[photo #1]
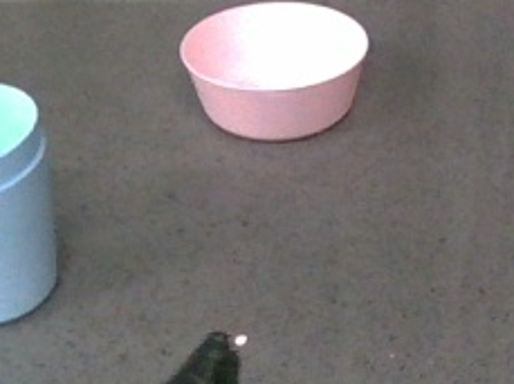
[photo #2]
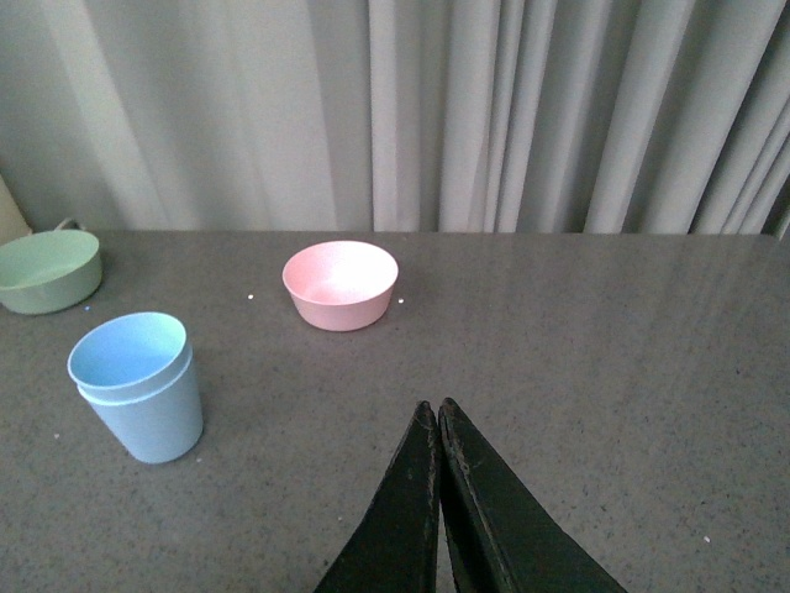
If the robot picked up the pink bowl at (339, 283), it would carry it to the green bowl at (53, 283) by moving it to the left in the frame.
